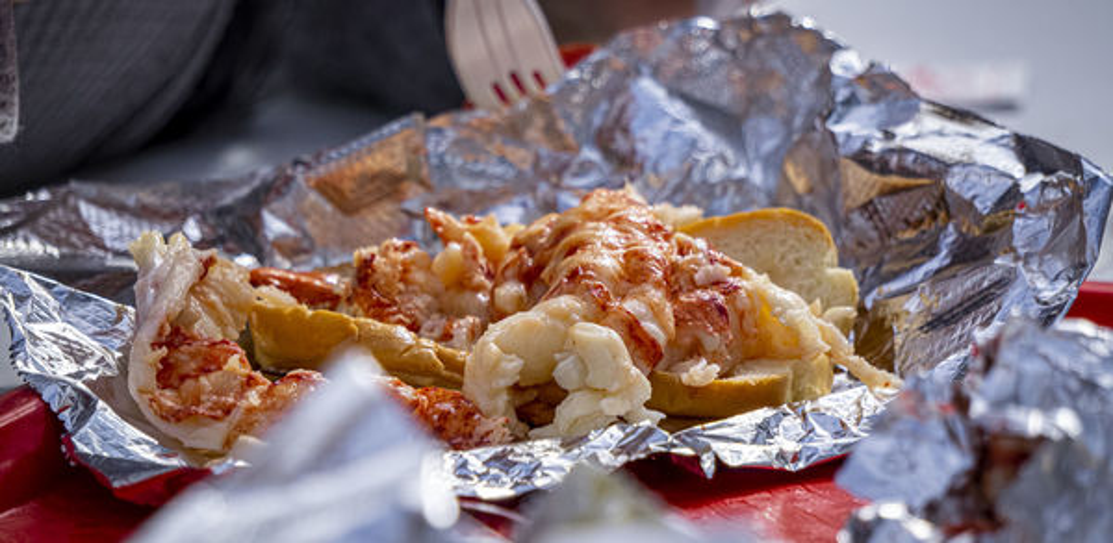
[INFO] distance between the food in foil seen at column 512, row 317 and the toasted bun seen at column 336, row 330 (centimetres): 5.4
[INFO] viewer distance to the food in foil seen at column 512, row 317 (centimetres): 34.4
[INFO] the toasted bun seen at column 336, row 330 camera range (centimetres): 37.6
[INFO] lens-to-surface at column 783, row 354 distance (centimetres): 37.3
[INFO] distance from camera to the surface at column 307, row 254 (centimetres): 47.6
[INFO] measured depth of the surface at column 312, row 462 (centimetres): 24.8
